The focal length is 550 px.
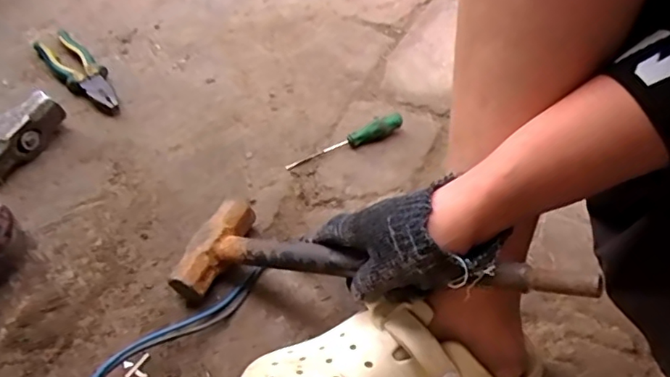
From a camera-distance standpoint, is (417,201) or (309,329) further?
(309,329)

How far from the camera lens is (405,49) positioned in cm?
76.2

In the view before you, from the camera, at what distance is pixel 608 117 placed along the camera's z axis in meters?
0.33

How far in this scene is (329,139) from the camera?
66.1 centimetres

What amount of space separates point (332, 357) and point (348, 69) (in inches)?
17.03

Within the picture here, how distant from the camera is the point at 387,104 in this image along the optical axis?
694mm

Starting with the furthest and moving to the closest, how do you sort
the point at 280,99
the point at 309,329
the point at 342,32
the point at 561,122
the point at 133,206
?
1. the point at 342,32
2. the point at 280,99
3. the point at 133,206
4. the point at 309,329
5. the point at 561,122

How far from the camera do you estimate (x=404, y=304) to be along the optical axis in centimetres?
41.1

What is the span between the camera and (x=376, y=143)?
0.65 m

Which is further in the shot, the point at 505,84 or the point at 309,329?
the point at 309,329

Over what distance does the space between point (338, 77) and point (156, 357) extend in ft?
1.34

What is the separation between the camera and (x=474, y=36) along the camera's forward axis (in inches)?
14.29

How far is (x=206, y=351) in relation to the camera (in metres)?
0.50

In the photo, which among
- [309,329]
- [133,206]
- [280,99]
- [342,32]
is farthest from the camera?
[342,32]

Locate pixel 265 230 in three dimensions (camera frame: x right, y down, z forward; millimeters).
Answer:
(-72, 44, 579)

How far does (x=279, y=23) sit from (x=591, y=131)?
0.56 meters

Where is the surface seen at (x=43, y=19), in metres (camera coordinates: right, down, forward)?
(-0.429, -0.249, 0.816)

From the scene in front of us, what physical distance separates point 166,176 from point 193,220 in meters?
0.07

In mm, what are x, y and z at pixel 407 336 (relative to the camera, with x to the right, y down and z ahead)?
(52, 105, 394)

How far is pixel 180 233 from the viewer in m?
0.58

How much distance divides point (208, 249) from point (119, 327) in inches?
4.32

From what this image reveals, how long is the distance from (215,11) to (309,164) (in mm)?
355

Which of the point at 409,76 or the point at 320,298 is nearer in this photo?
the point at 320,298
